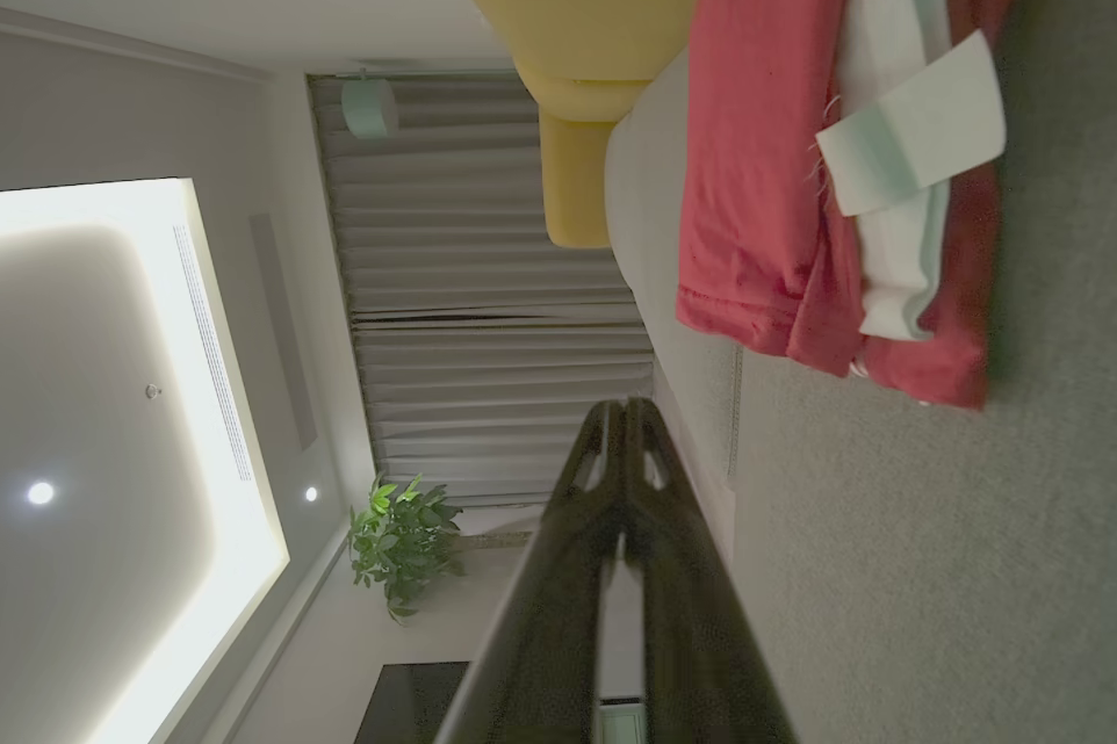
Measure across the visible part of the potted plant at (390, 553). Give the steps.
Actual span ≈ 76.1 cm
Opposite edges: (355, 582), (450, 505)
Apparent span = √((450 - 355)² + (582 - 505)²) = 122 px
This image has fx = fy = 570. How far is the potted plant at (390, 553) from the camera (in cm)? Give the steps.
Depth = focal length × actual span / apparent span = 570 × 76.1 / 122 = 355.5 cm
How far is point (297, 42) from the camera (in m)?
2.403
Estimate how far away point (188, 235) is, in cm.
271.3
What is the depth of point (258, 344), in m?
3.301
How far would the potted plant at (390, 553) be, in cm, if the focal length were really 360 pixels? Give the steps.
Depth = focal length × actual span / apparent span = 360 × 76.1 / 122 = 224.6 cm
